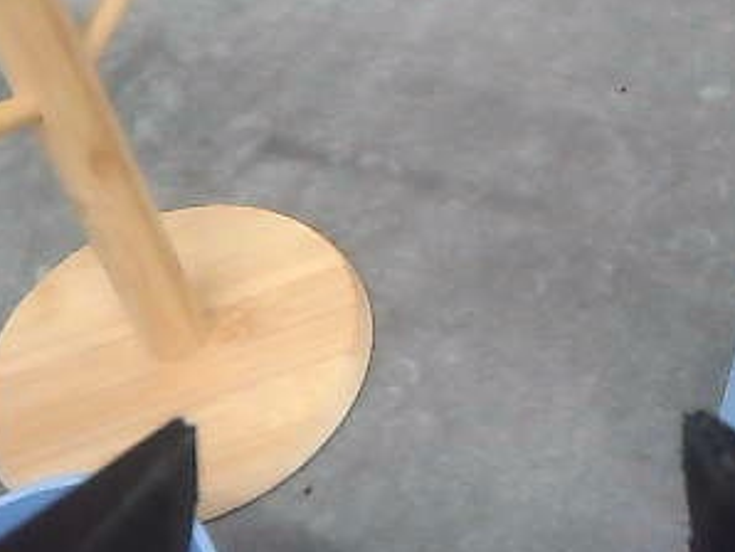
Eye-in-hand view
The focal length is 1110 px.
Find the depth of point (x=171, y=469).
A) 19.3 cm B) 6.9 cm C) 11.6 cm D) 32.1 cm
Answer: C
Of the two, point (x=427, y=3) and point (x=28, y=346), which is closest to the camera?
A) point (x=427, y=3) B) point (x=28, y=346)
Answer: B
Which is nearer to us in this shot, point (x=371, y=18) or point (x=642, y=215)?
A) point (x=371, y=18) B) point (x=642, y=215)
Answer: B
Using depth, how far is point (x=723, y=375) from point (x=346, y=528)?
A) 26.4 cm B) 14.3 cm C) 48.6 cm
Answer: B
I'd like the distance from the camera to point (x=346, y=528).
A) 11.4 cm B) 70.2 cm C) 38.3 cm D) 20.9 cm
Answer: C
Could you estimate how far point (x=723, y=375) is from the camera?
A) 60.4 cm B) 39.6 cm
Answer: B
